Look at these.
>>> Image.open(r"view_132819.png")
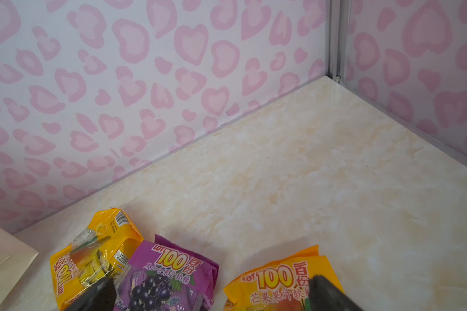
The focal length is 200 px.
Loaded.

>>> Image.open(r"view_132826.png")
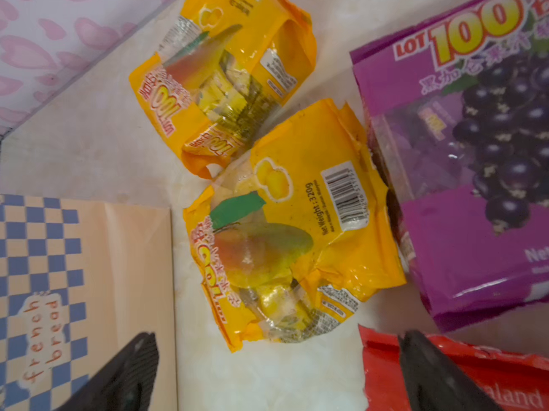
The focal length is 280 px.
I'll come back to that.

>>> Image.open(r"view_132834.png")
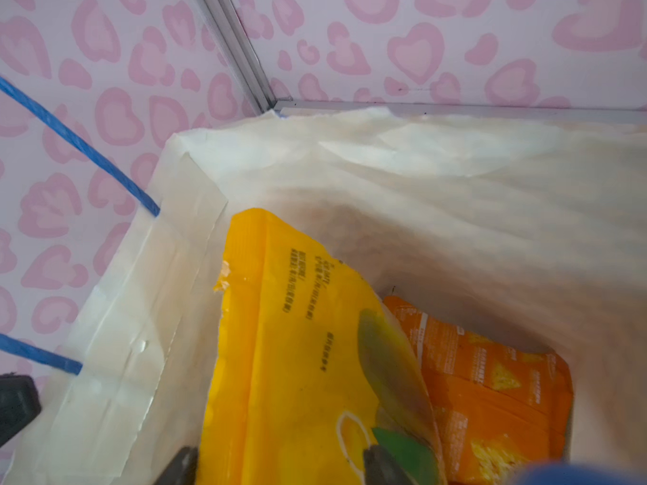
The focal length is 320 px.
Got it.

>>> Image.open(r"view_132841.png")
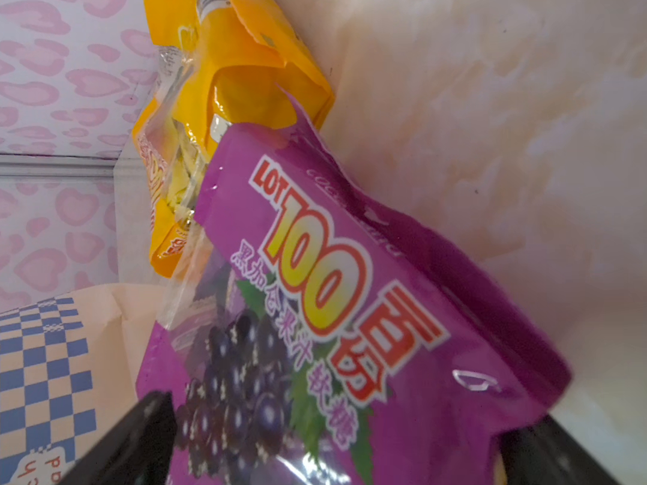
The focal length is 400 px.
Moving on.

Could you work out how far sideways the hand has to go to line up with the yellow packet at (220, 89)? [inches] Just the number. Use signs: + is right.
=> -1.9
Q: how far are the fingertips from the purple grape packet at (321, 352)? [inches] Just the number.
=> 0.6
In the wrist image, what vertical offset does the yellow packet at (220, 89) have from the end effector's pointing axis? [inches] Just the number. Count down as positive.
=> -1.7
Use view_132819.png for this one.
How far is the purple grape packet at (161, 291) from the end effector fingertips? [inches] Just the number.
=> 7.5
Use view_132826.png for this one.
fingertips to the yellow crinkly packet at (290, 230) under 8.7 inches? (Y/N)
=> Y
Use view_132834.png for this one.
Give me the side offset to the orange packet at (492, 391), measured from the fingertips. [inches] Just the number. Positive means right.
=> 5.8
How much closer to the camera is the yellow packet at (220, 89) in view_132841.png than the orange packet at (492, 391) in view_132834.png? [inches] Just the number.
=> 1.4
